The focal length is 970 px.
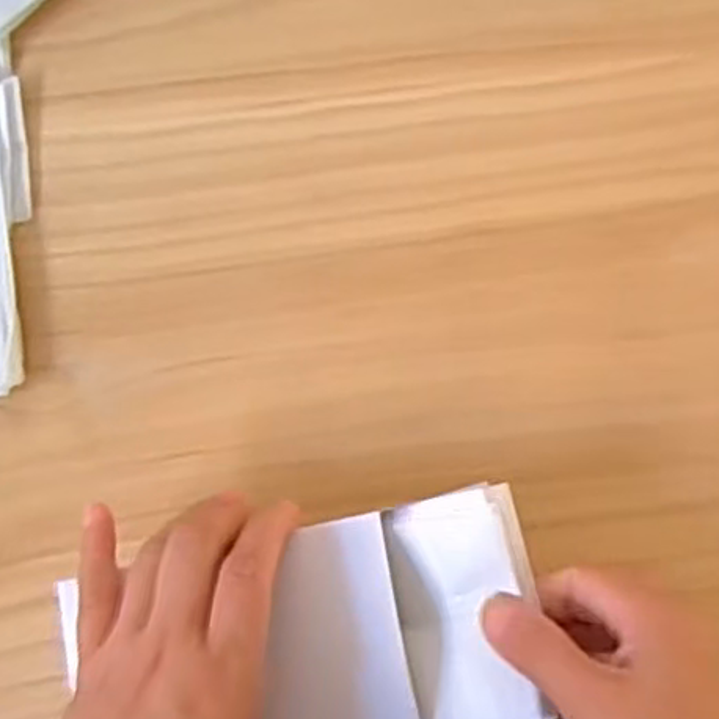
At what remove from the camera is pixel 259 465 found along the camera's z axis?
1.427 feet

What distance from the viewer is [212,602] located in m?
0.34

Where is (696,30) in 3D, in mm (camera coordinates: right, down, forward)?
(171, -167, 467)

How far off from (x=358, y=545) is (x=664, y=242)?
0.20 metres

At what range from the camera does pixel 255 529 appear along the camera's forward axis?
361 mm

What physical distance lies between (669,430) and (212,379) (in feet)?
0.67

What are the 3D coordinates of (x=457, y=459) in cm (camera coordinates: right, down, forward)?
(4.5, 4.3, 43.5)

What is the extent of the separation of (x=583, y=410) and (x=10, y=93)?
1.049ft

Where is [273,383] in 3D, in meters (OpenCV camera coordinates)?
(-0.038, 0.009, 0.447)

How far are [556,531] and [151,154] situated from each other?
265mm

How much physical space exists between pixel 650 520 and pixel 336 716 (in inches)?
5.94

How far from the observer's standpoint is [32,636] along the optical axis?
16.64 inches

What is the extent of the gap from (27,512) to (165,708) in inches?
5.80

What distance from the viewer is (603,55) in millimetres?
473

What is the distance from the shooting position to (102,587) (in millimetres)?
365

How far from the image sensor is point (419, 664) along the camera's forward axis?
14.19 inches

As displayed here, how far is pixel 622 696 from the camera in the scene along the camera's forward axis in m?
0.31

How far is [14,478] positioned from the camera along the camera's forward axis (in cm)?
43.9

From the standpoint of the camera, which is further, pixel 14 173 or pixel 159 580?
pixel 14 173
